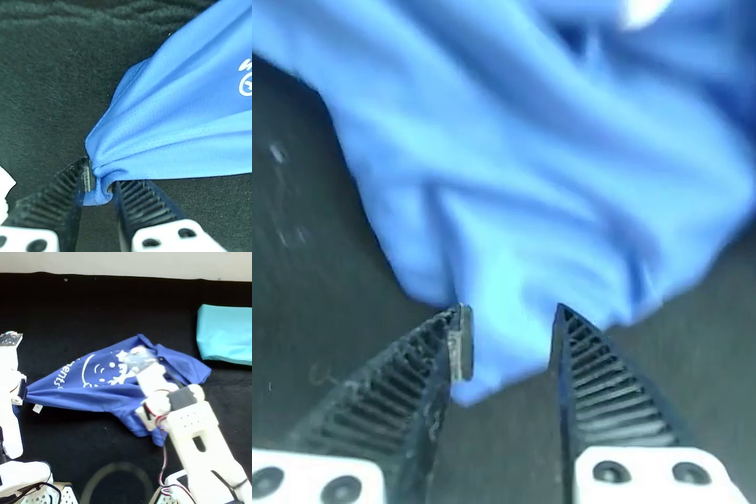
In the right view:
What's the range from the camera to the blue shirt at (556, 158), in m? Round it.
Answer: 0.17
Quick one: the spot at pixel (692, 474) or the spot at pixel (257, 247), which is farther out from the camera?
Answer: spot at pixel (257, 247)
More than 0.4 m between the camera and the spot at pixel (591, 94)?
Answer: no
Is the spot at pixel (273, 124) further away from the camera than the spot at pixel (344, 489)?
Answer: yes
Depth estimate for the spot at pixel (287, 154), please. Use m. Round it.
Answer: 0.18
